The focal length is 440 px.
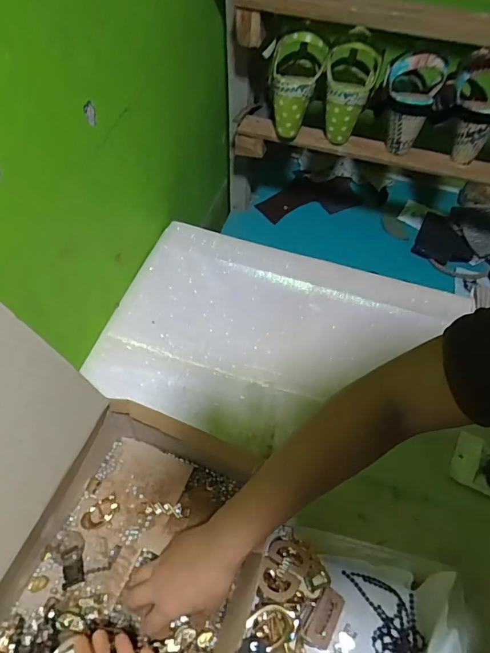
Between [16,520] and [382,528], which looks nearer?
[16,520]

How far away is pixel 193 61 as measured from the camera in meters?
0.803

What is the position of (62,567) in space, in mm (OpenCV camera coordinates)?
(-193, 256, 469)

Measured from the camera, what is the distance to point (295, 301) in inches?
26.34

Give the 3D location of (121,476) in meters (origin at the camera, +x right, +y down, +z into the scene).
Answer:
(-0.146, 0.177, 0.521)

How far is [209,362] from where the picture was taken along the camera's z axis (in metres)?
0.622

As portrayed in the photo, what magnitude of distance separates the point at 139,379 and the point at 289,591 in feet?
1.035

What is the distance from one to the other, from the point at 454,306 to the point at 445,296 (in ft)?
0.086

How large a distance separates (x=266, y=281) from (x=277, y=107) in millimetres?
265

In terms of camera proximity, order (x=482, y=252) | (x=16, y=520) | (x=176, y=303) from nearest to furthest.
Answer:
(x=16, y=520) → (x=176, y=303) → (x=482, y=252)

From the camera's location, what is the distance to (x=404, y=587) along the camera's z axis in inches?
18.60

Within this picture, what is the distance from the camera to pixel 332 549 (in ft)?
1.538

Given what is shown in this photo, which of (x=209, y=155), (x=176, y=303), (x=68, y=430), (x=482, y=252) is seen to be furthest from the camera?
(x=209, y=155)

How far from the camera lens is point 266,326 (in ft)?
2.117

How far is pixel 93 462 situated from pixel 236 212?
606mm

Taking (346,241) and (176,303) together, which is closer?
(176,303)

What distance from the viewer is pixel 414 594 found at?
0.468 metres

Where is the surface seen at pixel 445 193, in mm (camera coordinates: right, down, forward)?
(465, -310, 1027)

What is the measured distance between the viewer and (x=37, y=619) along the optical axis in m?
0.438

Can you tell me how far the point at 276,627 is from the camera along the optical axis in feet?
1.316

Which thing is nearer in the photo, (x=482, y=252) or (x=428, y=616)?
(x=428, y=616)

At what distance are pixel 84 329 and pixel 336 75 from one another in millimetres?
607

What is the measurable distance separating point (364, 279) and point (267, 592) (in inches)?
18.28
